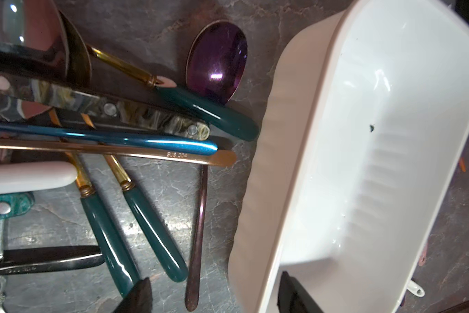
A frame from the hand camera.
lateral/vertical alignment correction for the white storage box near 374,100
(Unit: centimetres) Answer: 15.2 cm to the right; 3.4 cm up
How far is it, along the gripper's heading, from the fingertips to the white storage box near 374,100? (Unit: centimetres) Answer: 16.0 cm
